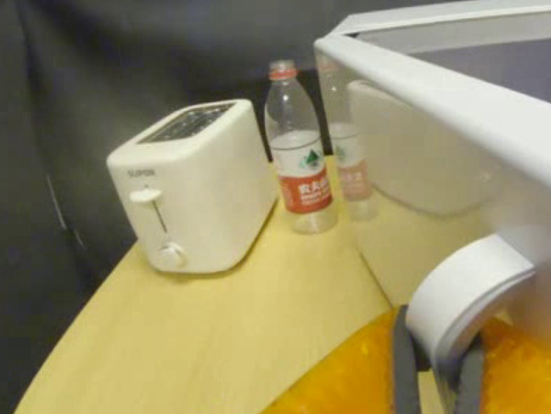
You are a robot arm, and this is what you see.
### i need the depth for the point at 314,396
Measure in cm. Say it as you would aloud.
eleven centimetres

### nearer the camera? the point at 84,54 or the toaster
the toaster

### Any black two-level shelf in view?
no

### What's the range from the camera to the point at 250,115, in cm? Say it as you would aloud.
sixty-five centimetres

